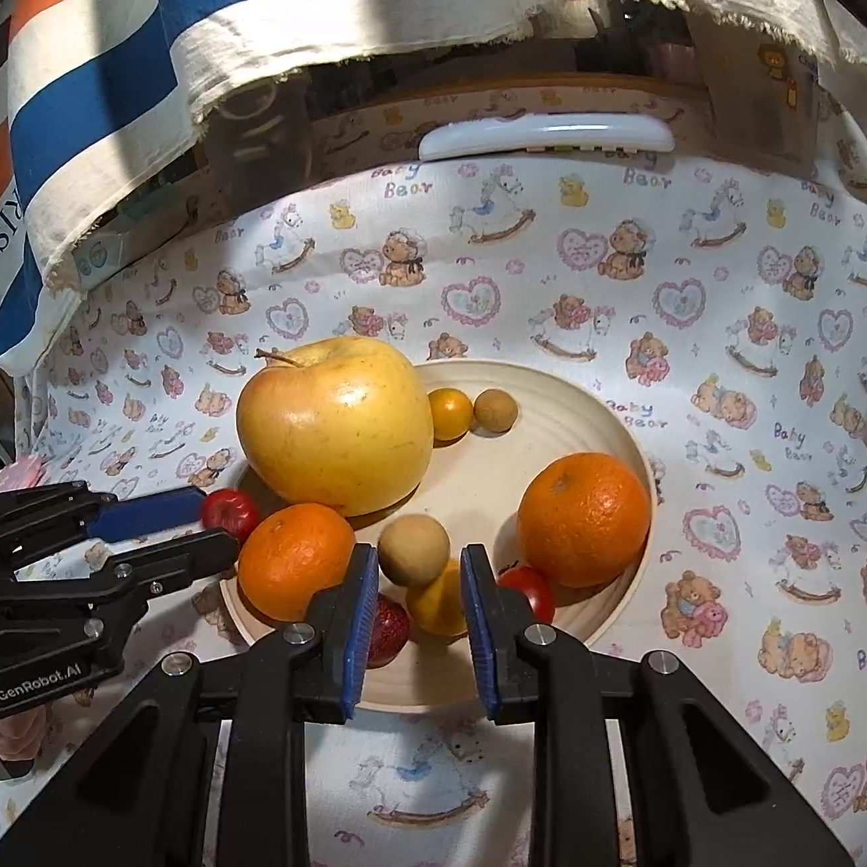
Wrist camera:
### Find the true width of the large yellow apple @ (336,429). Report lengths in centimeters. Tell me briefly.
Measured across, the large yellow apple @ (336,429) comes to 8.5 cm.

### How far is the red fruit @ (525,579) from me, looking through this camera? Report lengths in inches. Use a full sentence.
Along the camera's viewing axis, the red fruit @ (525,579) is 5.2 in out.

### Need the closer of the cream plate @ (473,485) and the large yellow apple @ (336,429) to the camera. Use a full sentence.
Between the cream plate @ (473,485) and the large yellow apple @ (336,429), the one closer to the camera is the large yellow apple.

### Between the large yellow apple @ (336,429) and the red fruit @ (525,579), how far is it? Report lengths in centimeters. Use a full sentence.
In the real scene, the red fruit @ (525,579) and the large yellow apple @ (336,429) are separated by 8.9 cm, point to point.

